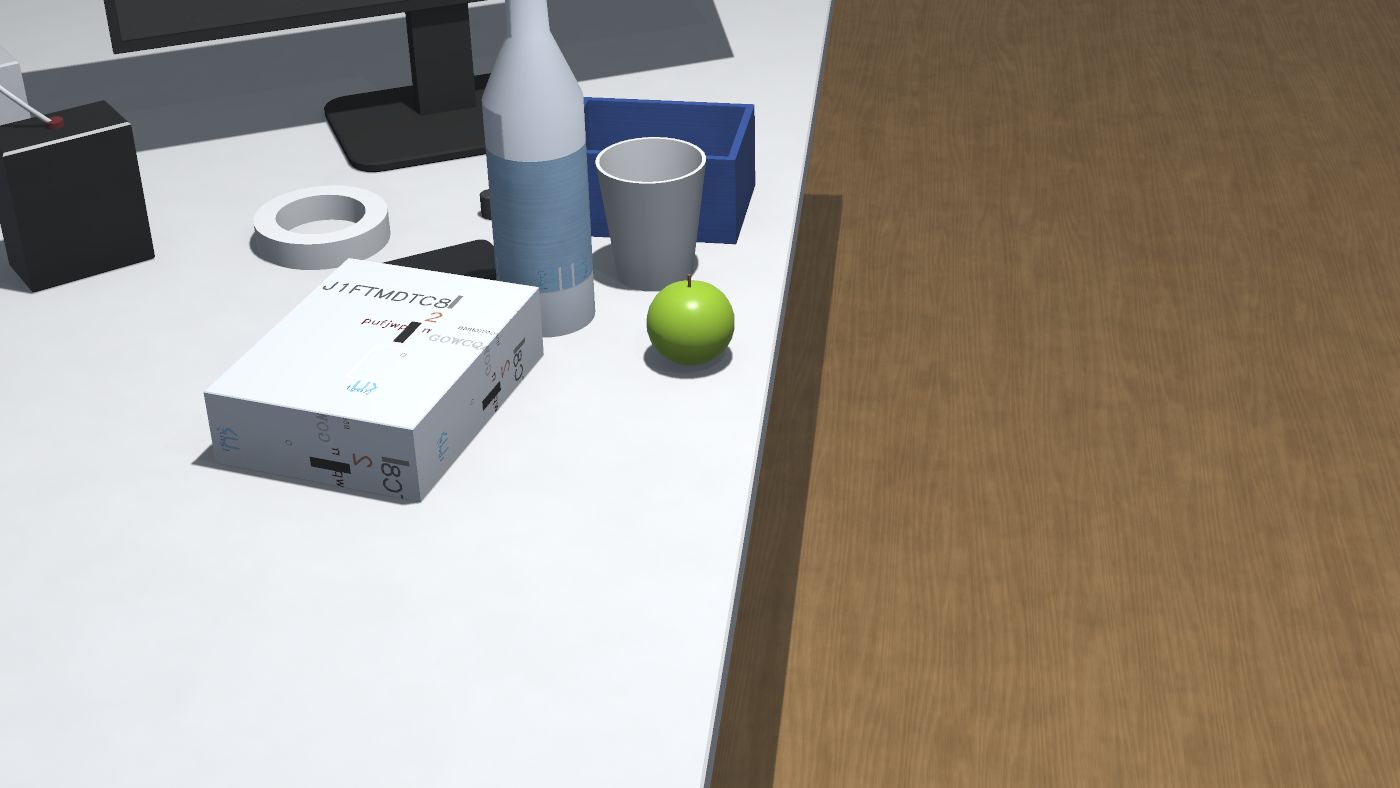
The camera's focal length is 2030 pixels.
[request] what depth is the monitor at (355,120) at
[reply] 1.93 meters.
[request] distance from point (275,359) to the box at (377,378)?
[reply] 0.08 meters.
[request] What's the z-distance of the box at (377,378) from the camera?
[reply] 1.42 meters.
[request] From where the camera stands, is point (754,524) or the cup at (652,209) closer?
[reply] The cup at (652,209).
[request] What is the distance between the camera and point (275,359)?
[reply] 1.45 meters.
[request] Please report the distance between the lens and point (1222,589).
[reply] 2.76 meters.
